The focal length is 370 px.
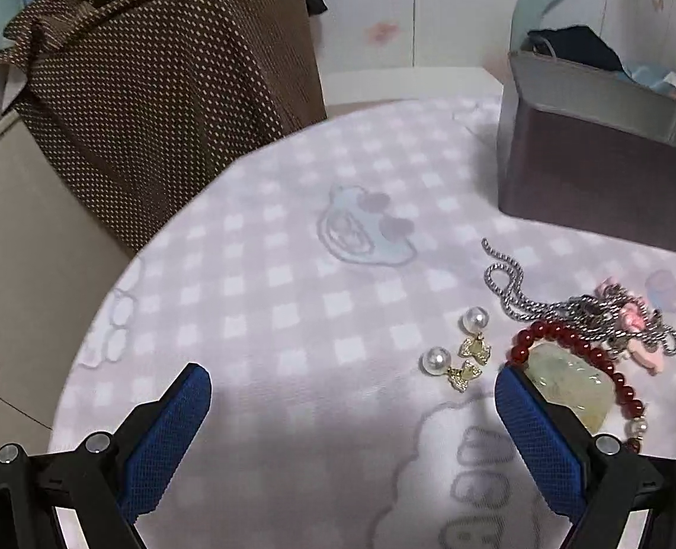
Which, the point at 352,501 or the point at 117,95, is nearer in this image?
the point at 352,501

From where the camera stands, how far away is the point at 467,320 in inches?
5.80

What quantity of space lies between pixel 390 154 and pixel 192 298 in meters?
0.152

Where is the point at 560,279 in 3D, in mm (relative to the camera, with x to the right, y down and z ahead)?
(108, 3, 153)

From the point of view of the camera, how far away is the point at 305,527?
0.103 metres

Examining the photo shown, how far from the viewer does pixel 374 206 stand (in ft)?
0.655

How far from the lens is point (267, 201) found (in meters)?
0.213

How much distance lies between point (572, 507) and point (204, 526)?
119 mm

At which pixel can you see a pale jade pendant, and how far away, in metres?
(569, 385), 0.115 metres

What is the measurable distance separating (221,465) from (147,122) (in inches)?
23.05

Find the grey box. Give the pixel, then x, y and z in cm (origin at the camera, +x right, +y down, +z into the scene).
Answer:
[608,169], at (13.2, -5.1, 13.7)

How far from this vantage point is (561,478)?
62 millimetres

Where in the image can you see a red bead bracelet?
(590, 359)

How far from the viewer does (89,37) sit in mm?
388

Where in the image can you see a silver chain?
(585, 313)

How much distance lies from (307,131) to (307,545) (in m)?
0.258

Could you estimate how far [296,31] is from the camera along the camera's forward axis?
66.3 cm

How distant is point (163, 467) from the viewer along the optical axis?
0.077 metres

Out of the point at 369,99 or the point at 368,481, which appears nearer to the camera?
the point at 368,481

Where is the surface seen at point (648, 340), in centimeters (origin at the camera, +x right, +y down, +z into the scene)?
(14.2, 3.2, 12.0)

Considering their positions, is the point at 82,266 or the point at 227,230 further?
the point at 82,266
